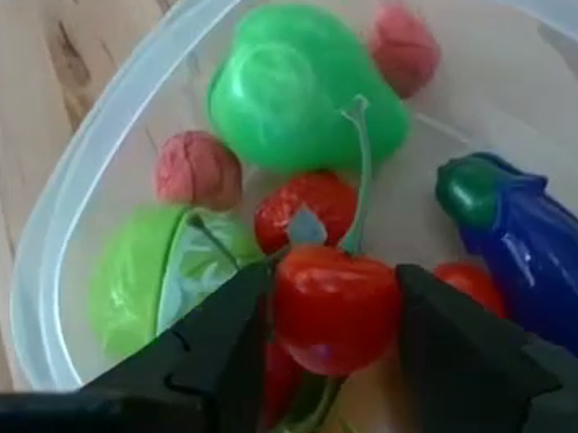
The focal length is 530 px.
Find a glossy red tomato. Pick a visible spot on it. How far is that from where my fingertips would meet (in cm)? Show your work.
Where the fingertips would meet: at (342, 293), depth ≈ 11.0 cm
Glossy red tomato: at (335, 308), depth ≈ 9.4 cm
Forward = object depth - fingertip depth = 9.4 - 11.0 = -1.6 cm
Right of the fingertips ≈ -0.3 cm
Down from the fingertips ≈ 0.0 cm
Distance = sqrt(forward^2 + right^2 + down^2) = sqrt((-1.6)^2 + (-0.3)^2 + 0.0^2) = 1.6 cm
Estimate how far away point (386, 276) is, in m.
0.10
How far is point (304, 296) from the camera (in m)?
0.10
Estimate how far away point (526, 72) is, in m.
0.16
